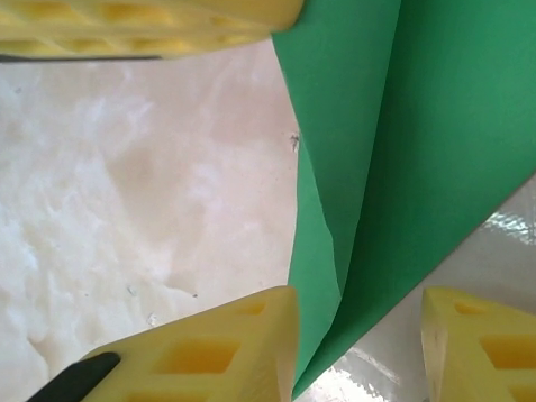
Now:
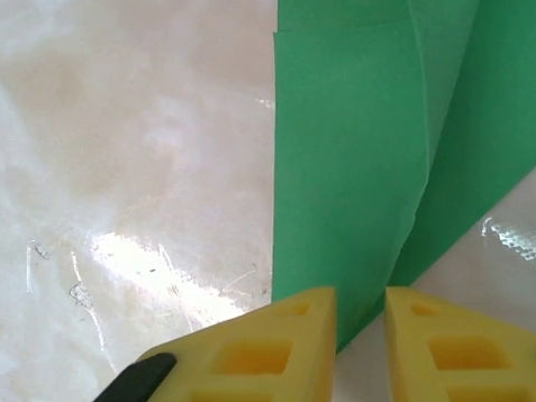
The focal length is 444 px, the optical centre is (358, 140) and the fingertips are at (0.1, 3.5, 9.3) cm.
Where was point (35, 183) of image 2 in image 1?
[128, 242]
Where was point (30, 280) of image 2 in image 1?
[126, 313]
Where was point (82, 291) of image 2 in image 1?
[154, 318]
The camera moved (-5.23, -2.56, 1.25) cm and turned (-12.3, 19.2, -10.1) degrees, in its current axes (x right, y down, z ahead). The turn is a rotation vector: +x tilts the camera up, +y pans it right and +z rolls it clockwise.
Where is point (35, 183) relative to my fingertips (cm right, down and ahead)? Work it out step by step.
In image 1: (128, 242)
Lens distortion: small
Corrected for the turn = (128, 242) rotated by (12.3, -19.2, 10.1) degrees = (-114, 91)
Disparity in x = -114 − 35 = -149 px
Pixels from centre = -114 − 358 = -472 px
Depth = (focal length × move right − pixels from centre × move ahead) ÷ disparity = (444 × (-5.23) − (-472) × 1.25) ÷ (-149) = (-2322.12 − (-590)) ÷ (-149) = -1732.12 ÷ (-149) = 11.6 cm
Right of the camera ≈ -8.6 cm
Down from the camera ≈ 1.1 cm
Offset = (right, down, depth) − fingertips = (-8.6, 1.1, 11.6) − (0.1, 3.5, 9.3) = (-8.7, -2.4, 2.3) cm
Would the fingertips close on that exact spot? no
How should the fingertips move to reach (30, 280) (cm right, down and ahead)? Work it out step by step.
In image 1: (126, 313)
Lens distortion: small
Corrected for the turn = (126, 313) rotated by (12.3, -19.2, 10.1) degrees = (-119, 177)
Disparity in x = -119 − 30 = -149 px
Pixels from centre = -119 − 358 = -477 px
Depth = (focal length × move right − pixels from centre × move ahead) ÷ disparity = (444 × (-5.23) − (-477) × 1.25) ÷ (-149) = (-2322.12 − (-596.25)) ÷ (-149) = -1725.87 ÷ (-149) = 11.6 cm
Right of the camera = (x − centre x) × depth ÷ focal length = (30 − 358) × 11.6 ÷ 444 = -8.6 cm
Down from the camera = (y − centre y) × depth ÷ focal length = (280 − 140) × 11.6 ÷ 444 = 3.7 cm
Offset = (right, down, depth) − fingertips = (-8.6, 3.7, 11.6) − (0.1, 3.5, 9.3) = (-8.7, 0.2, 2.3) cm
Would the fingertips close on that exact spot? no
